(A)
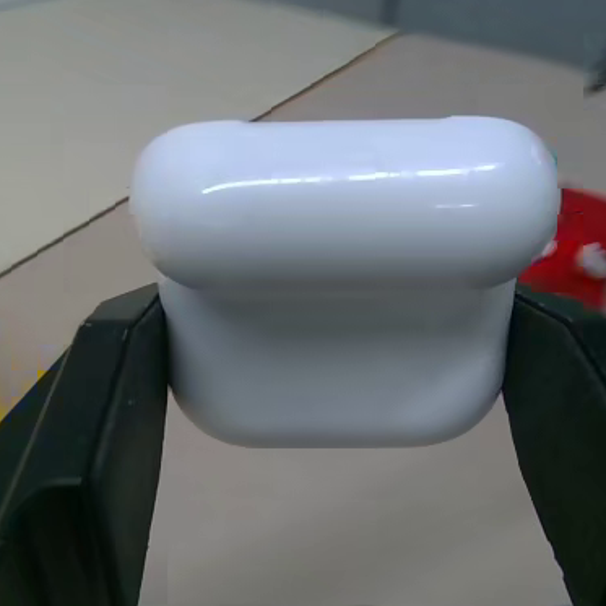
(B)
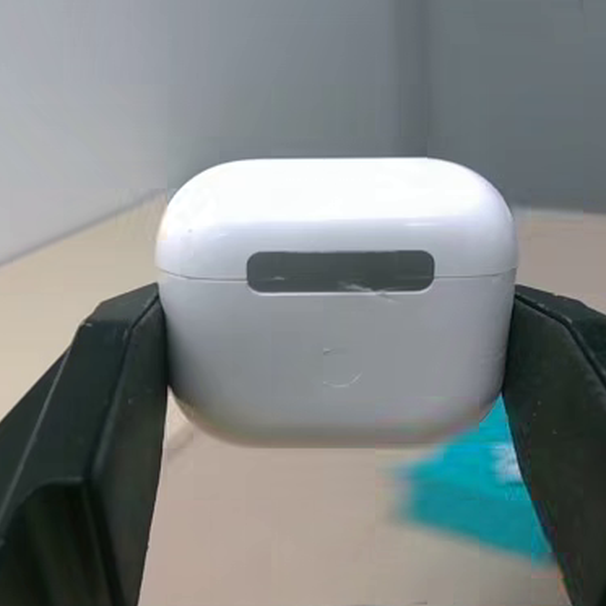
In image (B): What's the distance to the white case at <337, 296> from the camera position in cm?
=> 8.3
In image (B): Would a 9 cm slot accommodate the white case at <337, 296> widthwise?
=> Yes.
